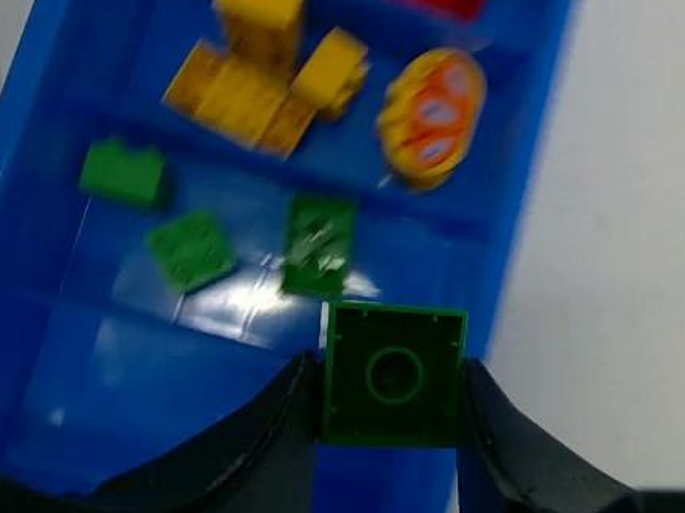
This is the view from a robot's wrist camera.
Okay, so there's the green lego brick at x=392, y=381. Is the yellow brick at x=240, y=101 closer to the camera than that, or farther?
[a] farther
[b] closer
a
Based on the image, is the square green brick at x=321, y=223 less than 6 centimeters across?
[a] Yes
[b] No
a
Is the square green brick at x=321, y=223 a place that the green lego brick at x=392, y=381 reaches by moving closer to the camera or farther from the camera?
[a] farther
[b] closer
a
